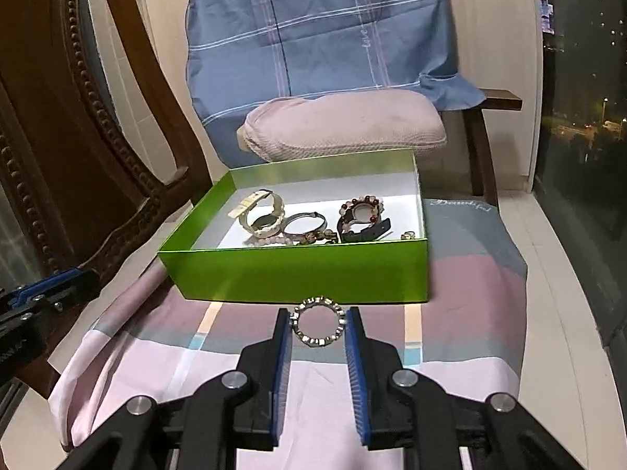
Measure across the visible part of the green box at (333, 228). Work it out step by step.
Physical size ≈ 30.1 cm
Endpoints: (171, 234), (424, 225)
Size in pixels = √((424 - 171)² + (234 - 225)²) = 253 px
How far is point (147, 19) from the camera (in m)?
1.021
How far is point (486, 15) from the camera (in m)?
0.785
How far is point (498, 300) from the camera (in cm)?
26.4
